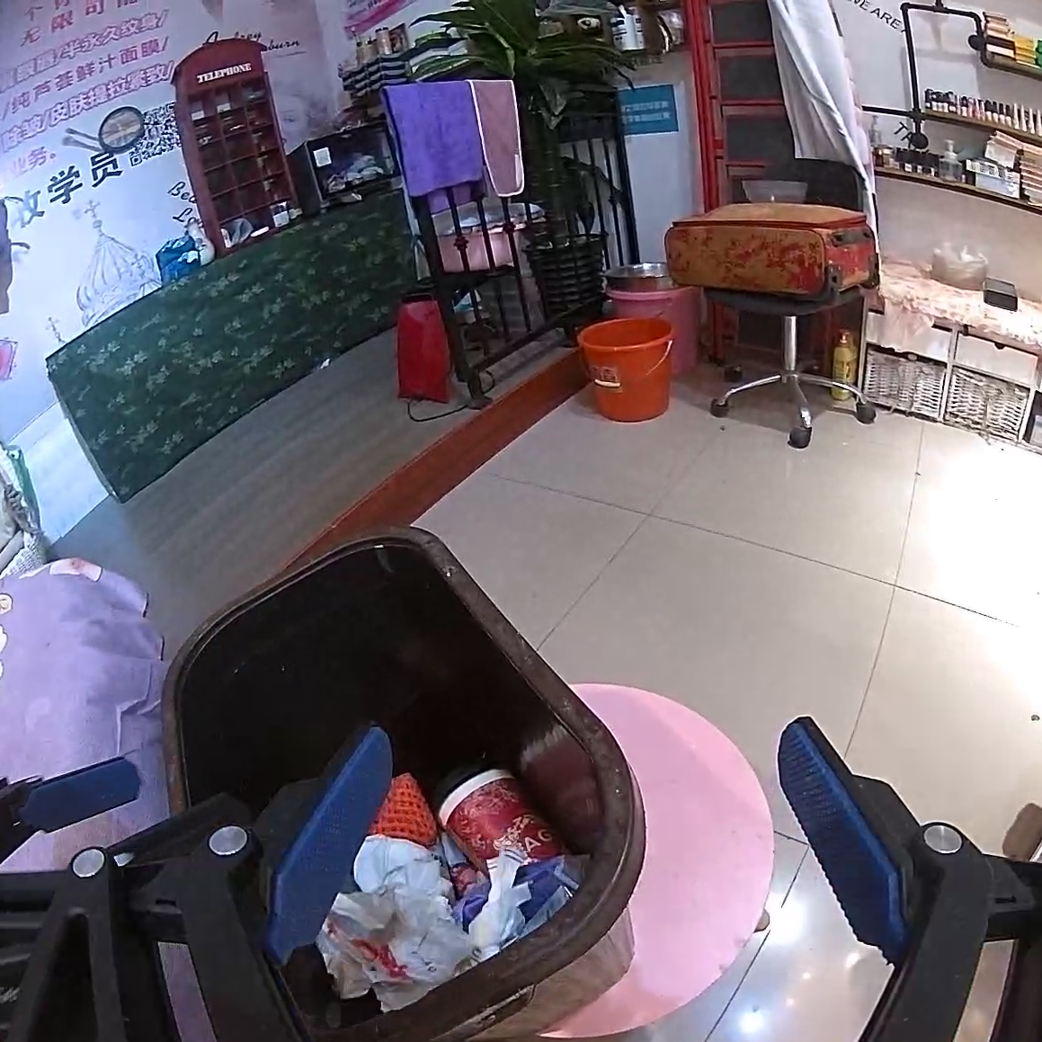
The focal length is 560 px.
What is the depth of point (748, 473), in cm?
135.4
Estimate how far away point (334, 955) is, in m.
0.239
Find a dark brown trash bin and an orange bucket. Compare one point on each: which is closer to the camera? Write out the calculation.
Dark brown trash bin: pixel (586, 720), depth ≈ 21.9 cm
Orange bucket: pixel (627, 369), depth ≈ 150.7 cm
Compare the depths: 21.9 < 150.7
Closer to the camera: dark brown trash bin
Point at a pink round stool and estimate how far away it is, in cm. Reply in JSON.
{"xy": [676, 855], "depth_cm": 44.4}
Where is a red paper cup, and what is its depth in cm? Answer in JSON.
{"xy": [496, 823], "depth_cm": 41.5}
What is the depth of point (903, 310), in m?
1.254
